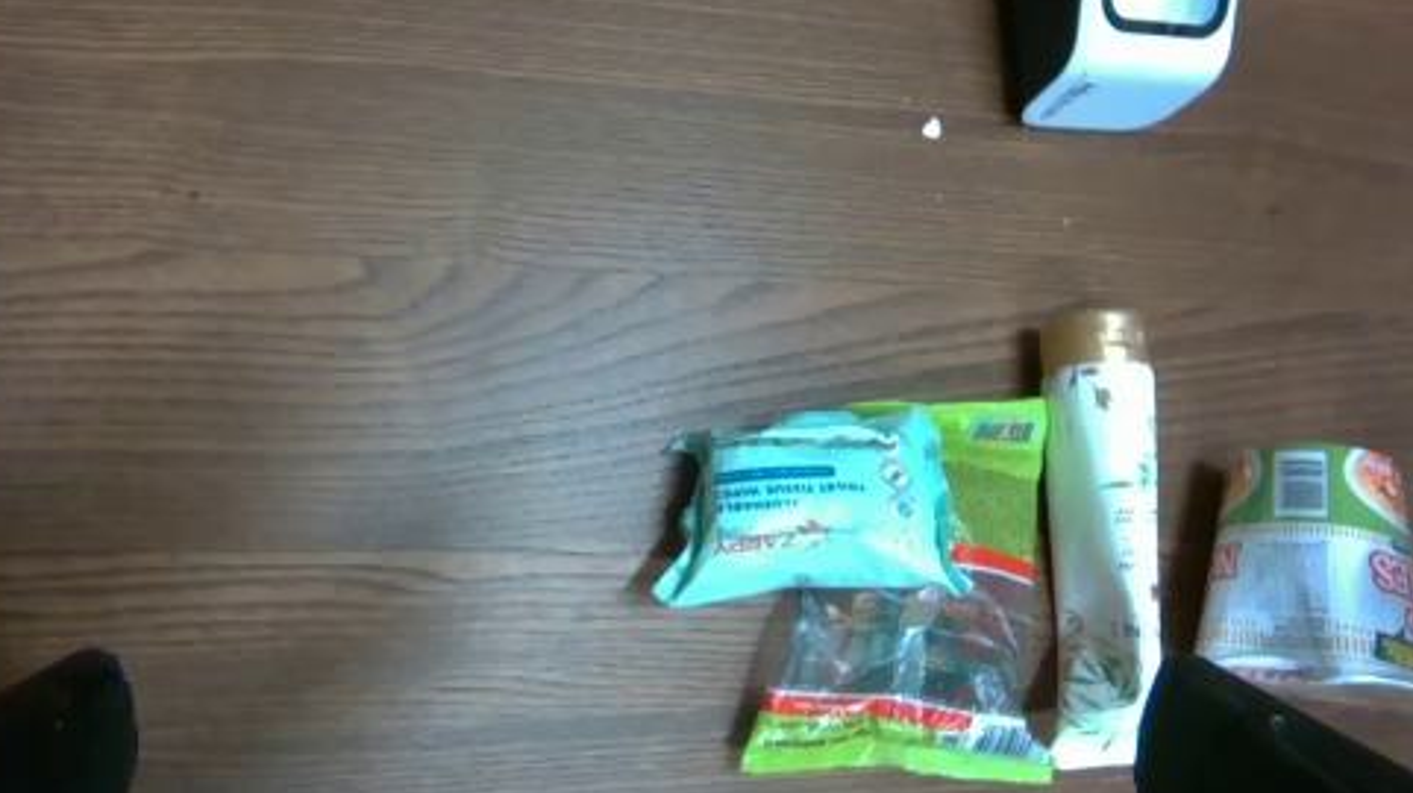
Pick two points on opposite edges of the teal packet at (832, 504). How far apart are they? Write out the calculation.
Actual size ~ 11.0 cm
Edge pixels: (684, 513), (951, 498)
Size in pixels = sqrt((951 - 684)**2 + (513 - 498)**2) = 267 px
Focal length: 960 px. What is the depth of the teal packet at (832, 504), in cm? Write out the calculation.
Distance from the camera = focal length * actual size / size in pixels = 960 * 11.0 / 267 = 39.6 cm
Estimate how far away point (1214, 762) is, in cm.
7.6
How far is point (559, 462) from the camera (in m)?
0.416
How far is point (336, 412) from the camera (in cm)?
39.7
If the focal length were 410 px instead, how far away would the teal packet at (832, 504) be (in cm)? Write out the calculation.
Distance from the camera = focal length * actual size / size in pixels = 410 * 11.0 / 267 = 16.9 cm
